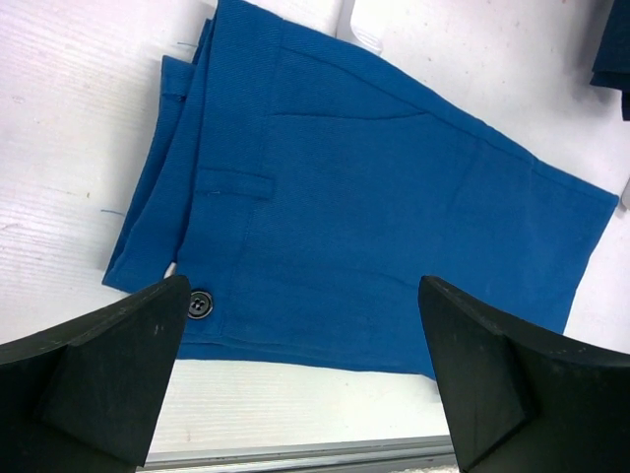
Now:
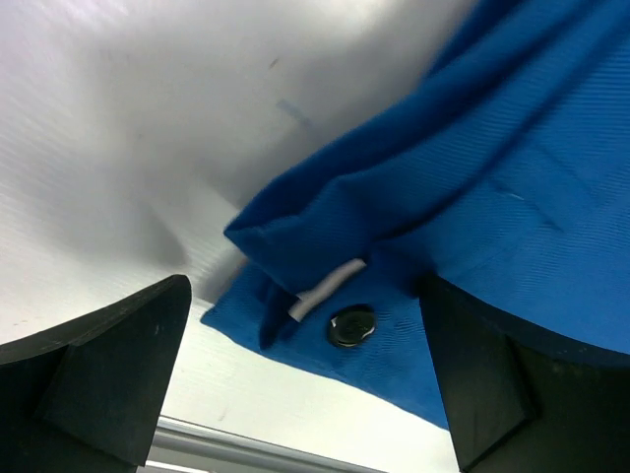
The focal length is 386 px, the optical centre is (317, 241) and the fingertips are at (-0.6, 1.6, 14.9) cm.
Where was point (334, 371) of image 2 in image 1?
[201, 333]
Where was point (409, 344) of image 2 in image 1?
[249, 303]
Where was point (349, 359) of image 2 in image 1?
[208, 323]
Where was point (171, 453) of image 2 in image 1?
out of view
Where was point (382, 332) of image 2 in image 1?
[221, 301]
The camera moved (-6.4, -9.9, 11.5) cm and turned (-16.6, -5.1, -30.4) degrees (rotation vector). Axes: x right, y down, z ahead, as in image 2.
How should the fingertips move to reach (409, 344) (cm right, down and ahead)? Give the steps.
Same point in image 1: (249, 303)
Lens distortion: small
With the camera's turn undone = (249, 303) rotated by (16.6, 5.1, 30.4) degrees = (290, 161)
Parallax in y = 161 - 344 = -183 px
Pixels from centre = 161 - 241 = -80 px
Depth = (focal length * move down - pixels from centre * move ahead) / parallax = (386 * (-9.9) - (-80) * 11.5) / (-183) = (-3821.4 - (-920)) / (-183) = -2901.4 / (-183) = 15.9 cm
Right of the camera = (x - centre x) * depth / focal length = (409 - 317) * 15.9 / 386 = 3.8 cm
Down from the camera = (y - centre y) * depth / focal length = (344 - 241) * 15.9 / 386 = 4.2 cm
Offset = (right, down, depth) - fingertips = (3.8, 4.2, 15.9) - (-0.6, 1.6, 14.9) = (4.4, 2.6, 1.0) cm
Between the fingers? no
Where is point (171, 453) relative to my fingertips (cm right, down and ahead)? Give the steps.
Same point in image 1: out of view, so can't triangulate
Depth ≈ 23.8 cm
Right of the camera ≈ -9.1 cm
Down from the camera ≈ 13.2 cm
Offset = (right, down, depth) - fingertips = (-9.1, 13.2, 23.8) - (-0.6, 1.6, 14.9) = (-8.5, 11.6, 8.9) cm
Between the fingers? no
